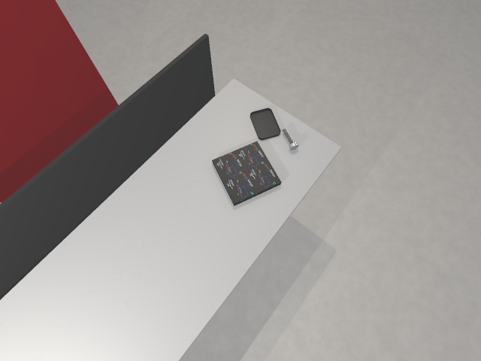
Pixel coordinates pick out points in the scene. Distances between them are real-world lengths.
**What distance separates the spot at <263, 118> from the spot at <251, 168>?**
26.6 centimetres.

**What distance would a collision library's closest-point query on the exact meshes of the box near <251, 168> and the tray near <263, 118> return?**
2.7 centimetres.

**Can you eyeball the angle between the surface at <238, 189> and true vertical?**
90°.

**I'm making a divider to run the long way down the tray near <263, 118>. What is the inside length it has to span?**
14.1 centimetres.

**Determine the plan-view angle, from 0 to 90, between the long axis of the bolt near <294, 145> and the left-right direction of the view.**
66°.

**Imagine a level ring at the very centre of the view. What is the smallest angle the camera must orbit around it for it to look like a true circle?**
23°.

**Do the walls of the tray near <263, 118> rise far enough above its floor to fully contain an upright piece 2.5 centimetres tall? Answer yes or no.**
No.

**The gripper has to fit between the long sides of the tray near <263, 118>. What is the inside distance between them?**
9.9 centimetres.

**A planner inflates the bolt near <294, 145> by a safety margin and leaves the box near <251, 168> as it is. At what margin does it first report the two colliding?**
11.0 centimetres.

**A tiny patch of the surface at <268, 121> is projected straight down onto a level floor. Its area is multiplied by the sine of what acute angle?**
90°.

